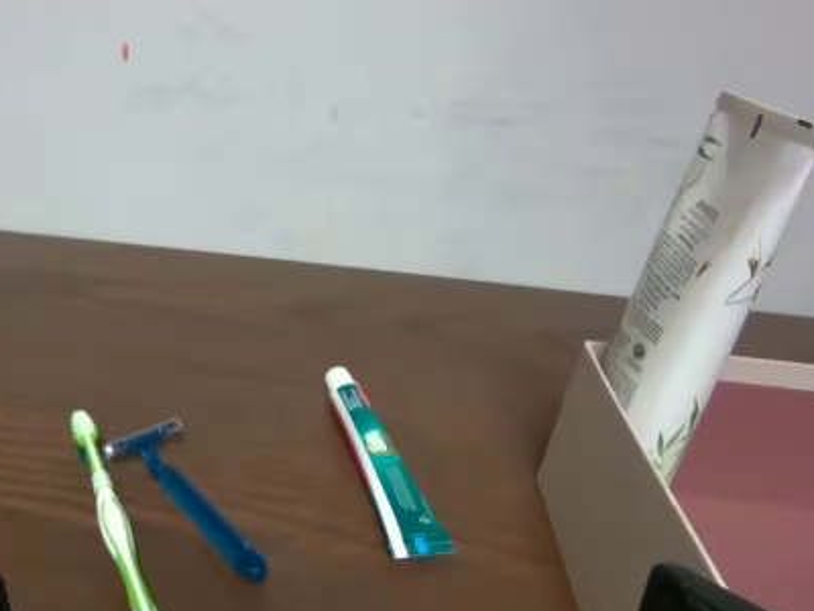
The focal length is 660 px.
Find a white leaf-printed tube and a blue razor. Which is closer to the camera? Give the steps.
White leaf-printed tube: pixel (760, 145), depth: about 24.1 cm
Blue razor: pixel (139, 445), depth: about 36.8 cm
Comparison: 24.1 < 36.8
Answer: white leaf-printed tube
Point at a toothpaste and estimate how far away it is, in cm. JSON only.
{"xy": [416, 536], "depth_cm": 32.1}
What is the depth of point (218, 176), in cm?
58.3
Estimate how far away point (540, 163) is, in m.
0.55
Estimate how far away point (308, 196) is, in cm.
58.6
